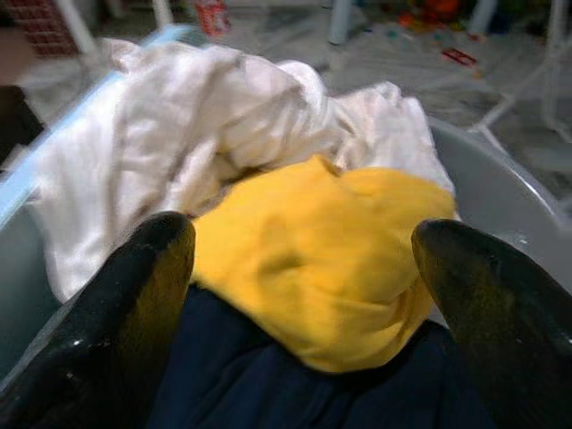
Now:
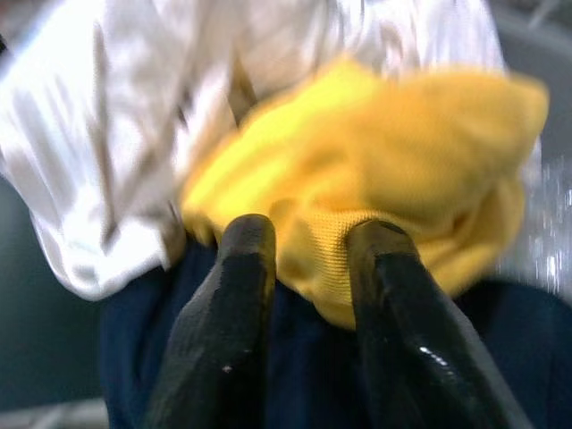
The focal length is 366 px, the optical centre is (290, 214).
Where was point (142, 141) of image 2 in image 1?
[142, 195]
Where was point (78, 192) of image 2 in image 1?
[87, 230]
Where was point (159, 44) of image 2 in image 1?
[165, 126]
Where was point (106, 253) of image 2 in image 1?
hidden
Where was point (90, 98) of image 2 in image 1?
[109, 161]
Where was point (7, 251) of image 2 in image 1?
[24, 271]
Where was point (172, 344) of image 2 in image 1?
on the gripper
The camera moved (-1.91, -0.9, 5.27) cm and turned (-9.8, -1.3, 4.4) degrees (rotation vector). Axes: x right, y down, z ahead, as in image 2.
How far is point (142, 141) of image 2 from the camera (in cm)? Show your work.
Same point in image 1: (142, 195)
Lens distortion: small
Without the rotation = (142, 195) rotated by (9.8, 1.3, -4.4) degrees = (145, 143)
Shift in x = 145 - 142 = 3 px, too small to triangulate
Estimated depth ≈ 17.7 cm
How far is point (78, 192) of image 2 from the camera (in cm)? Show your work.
Same point in image 1: (87, 230)
Lens distortion: small
Without the rotation = (87, 230) rotated by (9.8, 1.3, -4.4) degrees = (96, 183)
Shift in x = 96 - 78 = 18 px
Pixels from centre = 96 - 290 = -194 px
Depth = (focal length · move right - pixels from centre · move ahead) / shift = (366 · (-1.91) - (-194) · 5.27) / 18 = (-699.06 - (-1022.38)) / 18 = 323.32 / 18 = 18.0 cm
